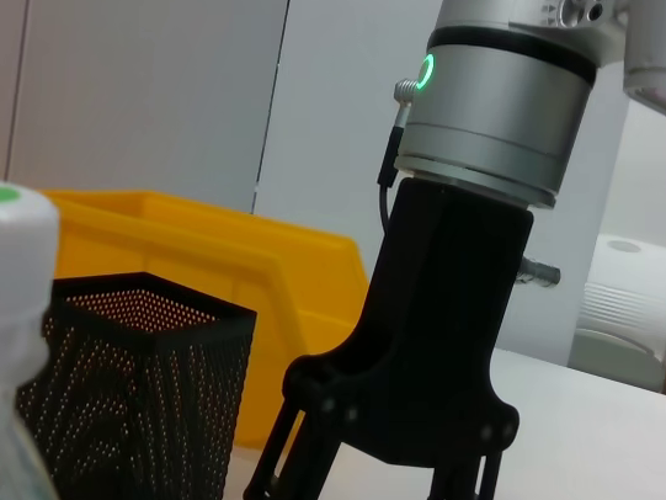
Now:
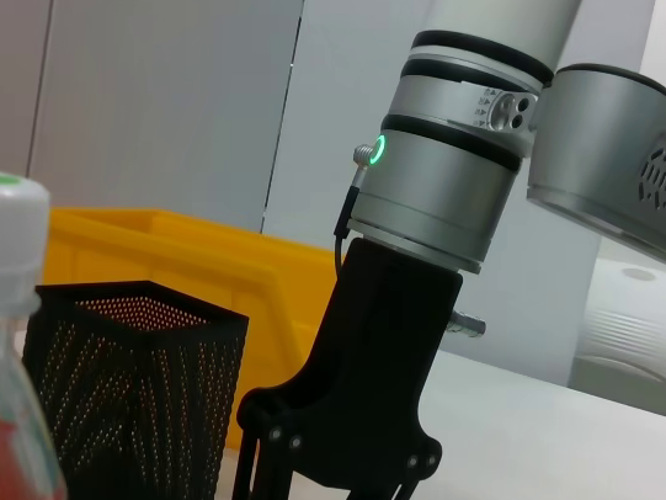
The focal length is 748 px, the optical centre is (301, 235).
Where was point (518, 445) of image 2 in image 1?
[527, 431]
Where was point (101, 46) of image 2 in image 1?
[85, 17]
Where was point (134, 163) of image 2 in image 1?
[122, 141]
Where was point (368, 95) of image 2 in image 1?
[363, 68]
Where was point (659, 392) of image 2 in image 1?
[646, 364]
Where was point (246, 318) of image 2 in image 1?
[254, 313]
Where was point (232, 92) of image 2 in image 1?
[221, 66]
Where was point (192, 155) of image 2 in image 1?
[182, 133]
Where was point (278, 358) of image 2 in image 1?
[283, 351]
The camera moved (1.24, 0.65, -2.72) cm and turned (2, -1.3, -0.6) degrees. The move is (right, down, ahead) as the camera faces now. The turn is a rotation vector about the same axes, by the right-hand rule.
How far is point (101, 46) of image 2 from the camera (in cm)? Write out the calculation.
Match in image 1: (85, 17)
Lens distortion: small
Without the rotation = (85, 17) rotated by (-2, 1.3, 0.6) degrees = (107, 44)
Shift in x = 107 - 101 = 6 px, too small to triangulate
Estimated depth ≈ 64.2 cm
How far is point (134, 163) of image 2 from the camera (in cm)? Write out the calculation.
Match in image 1: (122, 141)
Lens distortion: small
Without the rotation = (122, 141) rotated by (-2, 1.3, 0.6) degrees = (141, 166)
Shift in x = 141 - 134 = 7 px, too small to triangulate
Estimated depth ≈ 71.4 cm
